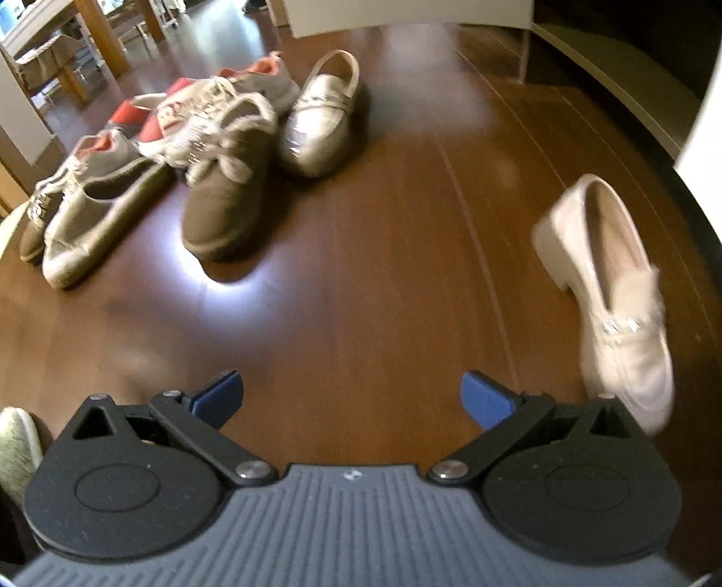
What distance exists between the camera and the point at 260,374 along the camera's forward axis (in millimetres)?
286

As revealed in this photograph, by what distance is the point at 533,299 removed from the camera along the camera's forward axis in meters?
0.286

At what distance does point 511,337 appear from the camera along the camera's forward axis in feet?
0.893

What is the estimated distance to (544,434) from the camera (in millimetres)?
71

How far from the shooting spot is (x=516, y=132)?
0.409m

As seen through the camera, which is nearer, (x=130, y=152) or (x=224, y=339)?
(x=224, y=339)

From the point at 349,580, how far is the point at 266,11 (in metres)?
1.703

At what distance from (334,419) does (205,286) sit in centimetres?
19.7

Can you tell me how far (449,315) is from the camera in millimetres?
290

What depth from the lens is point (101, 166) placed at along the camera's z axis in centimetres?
42.0

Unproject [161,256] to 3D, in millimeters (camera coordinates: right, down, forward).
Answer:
(-241, -42, 377)

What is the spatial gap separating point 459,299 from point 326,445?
17.1 centimetres

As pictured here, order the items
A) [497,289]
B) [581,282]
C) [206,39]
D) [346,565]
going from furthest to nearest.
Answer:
[206,39]
[497,289]
[581,282]
[346,565]

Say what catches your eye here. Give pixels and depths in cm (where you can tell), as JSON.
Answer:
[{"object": "dark low shelf", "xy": [632, 81]}, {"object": "white panel", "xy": [406, 14], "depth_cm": 39.6}, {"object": "dark brown wooden plank floor", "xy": [406, 252], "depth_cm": 32.8}, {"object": "cream loafer", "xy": [618, 297], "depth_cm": 19.7}]

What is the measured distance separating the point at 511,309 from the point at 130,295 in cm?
42.5

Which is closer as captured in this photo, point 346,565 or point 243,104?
point 346,565

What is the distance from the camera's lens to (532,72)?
46.5cm

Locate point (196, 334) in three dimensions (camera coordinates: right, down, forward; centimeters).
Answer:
(-15.8, 4.5, 31.5)
